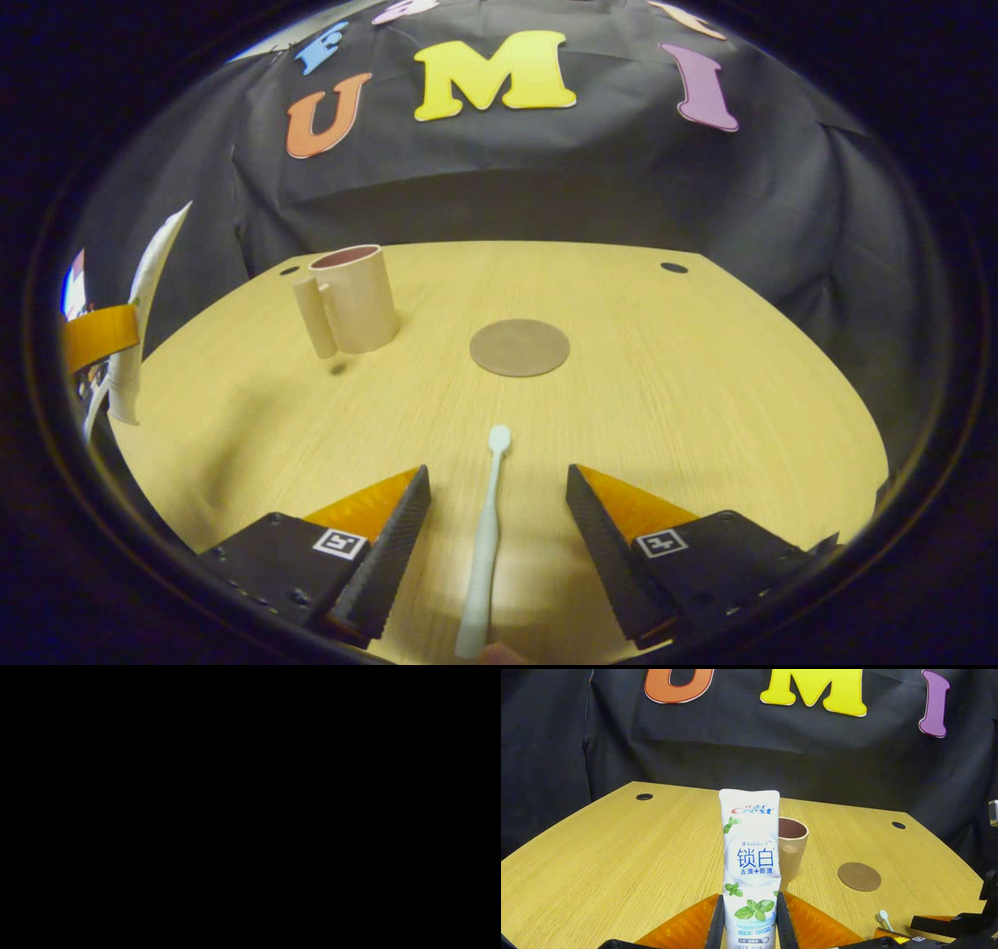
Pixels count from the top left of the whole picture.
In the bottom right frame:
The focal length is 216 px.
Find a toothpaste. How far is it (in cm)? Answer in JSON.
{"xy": [749, 878], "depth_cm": 12.7}
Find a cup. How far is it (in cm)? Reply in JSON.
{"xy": [791, 847], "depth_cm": 29.9}
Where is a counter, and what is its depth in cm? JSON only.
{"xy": [618, 864], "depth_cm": 31.0}
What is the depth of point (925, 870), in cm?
36.0
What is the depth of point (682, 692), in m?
0.58
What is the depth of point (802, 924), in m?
0.10
